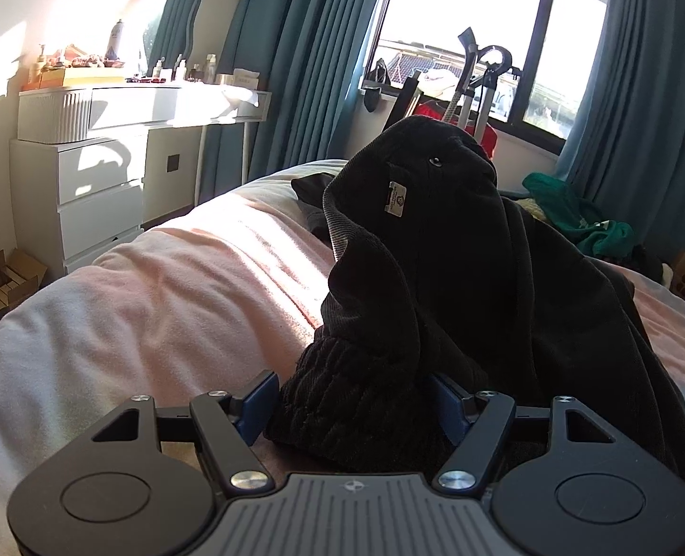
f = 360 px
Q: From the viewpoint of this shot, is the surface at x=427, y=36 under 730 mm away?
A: no
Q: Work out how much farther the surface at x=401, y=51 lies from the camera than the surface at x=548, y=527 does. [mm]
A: 1653
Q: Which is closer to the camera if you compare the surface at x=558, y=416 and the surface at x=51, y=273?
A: surface at x=558, y=416
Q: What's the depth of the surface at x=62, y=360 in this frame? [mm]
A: 137
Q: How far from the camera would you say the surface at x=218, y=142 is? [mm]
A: 1842
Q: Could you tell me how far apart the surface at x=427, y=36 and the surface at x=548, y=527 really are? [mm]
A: 2147
